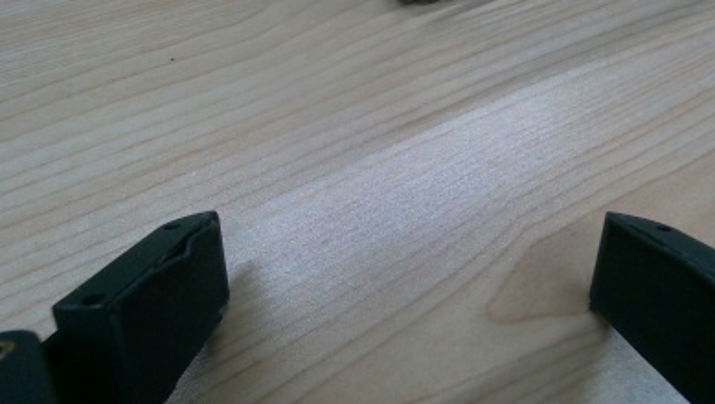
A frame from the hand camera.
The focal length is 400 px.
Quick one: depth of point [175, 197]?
4.6 inches.
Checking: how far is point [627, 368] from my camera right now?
3.6 inches.
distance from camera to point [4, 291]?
4.1 inches.
